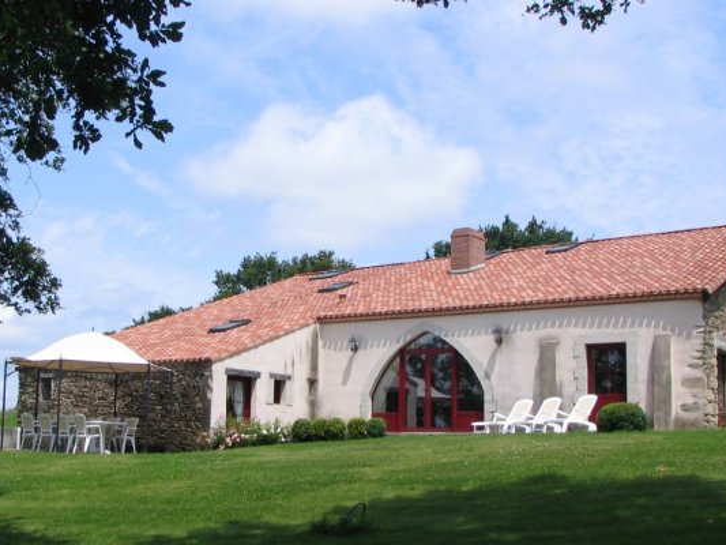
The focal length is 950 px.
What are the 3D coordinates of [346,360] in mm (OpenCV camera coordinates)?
(-404, 2175, 23559)

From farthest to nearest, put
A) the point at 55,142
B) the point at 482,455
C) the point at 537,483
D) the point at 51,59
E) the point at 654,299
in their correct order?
the point at 654,299 → the point at 482,455 → the point at 537,483 → the point at 51,59 → the point at 55,142

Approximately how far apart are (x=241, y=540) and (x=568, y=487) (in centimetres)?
362

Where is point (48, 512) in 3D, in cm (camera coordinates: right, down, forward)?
(-349, 267, 1053)

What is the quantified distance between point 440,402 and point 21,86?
1480 centimetres

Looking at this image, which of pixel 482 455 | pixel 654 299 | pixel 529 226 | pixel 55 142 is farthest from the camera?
pixel 529 226

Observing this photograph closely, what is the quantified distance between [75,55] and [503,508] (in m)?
5.60

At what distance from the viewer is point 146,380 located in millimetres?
22446

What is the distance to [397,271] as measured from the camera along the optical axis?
2697cm

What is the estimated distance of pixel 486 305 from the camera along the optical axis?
21281 millimetres

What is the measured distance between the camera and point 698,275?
19371mm

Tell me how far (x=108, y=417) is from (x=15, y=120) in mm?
14450

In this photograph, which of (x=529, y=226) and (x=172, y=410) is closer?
(x=172, y=410)

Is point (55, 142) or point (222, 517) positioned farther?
point (222, 517)

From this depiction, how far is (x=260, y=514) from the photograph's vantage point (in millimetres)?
9614

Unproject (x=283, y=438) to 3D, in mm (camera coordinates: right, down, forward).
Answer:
(-1803, 3778, 21716)

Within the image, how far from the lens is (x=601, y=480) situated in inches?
408

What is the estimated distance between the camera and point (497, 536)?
7.85m

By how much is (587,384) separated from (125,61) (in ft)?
49.1

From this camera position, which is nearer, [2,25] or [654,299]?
[2,25]

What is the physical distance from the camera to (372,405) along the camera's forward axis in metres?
23.2

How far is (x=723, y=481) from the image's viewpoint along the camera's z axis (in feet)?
32.2

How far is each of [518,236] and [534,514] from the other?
3460 centimetres
